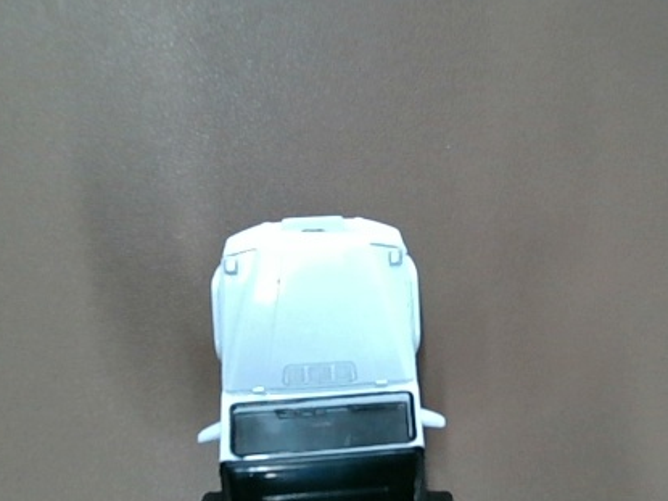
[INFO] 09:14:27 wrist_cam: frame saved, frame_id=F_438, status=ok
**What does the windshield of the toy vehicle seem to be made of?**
It seems to be made of dark, see-through plastic.

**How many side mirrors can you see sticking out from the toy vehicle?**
You can see two side mirrors.

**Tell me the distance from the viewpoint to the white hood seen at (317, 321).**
About 14.7 centimetres.

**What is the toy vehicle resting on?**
The toy vehicle is on a plain brown surface.

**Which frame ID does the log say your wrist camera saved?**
F_438

